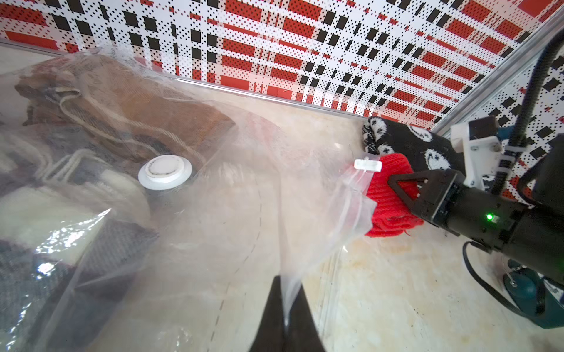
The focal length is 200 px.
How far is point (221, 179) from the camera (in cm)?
30.4
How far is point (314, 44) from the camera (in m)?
0.450
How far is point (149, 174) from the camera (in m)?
0.251
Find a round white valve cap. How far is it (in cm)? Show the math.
Location: (167, 170)
Opposite edges: (161, 155), (168, 189)
Apparent span = sqrt((168 - 161)**2 + (189 - 155)**2) = 35 px
True span ~ 4.6 cm
Distance from the camera = focal length * true span / apparent span = 200 * 4.6 / 35 = 26.3 cm
